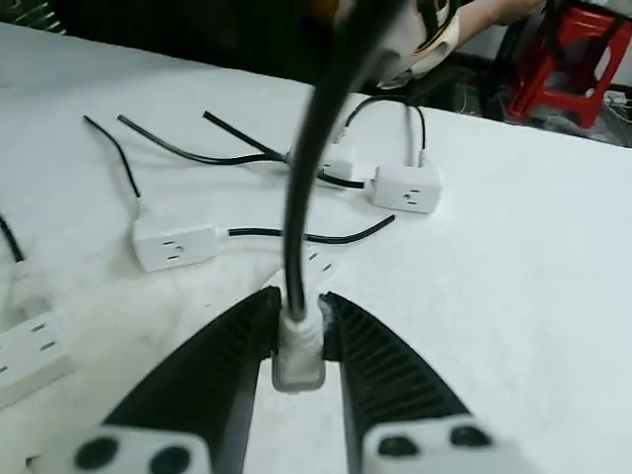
(1) I'm curious how wide the small white plug at (402, 188) is. Use millimetres.
Solution: 33 millimetres
(2) Actual length of the small white plug at (402, 188), please. Use millimetres.
Solution: 49 millimetres
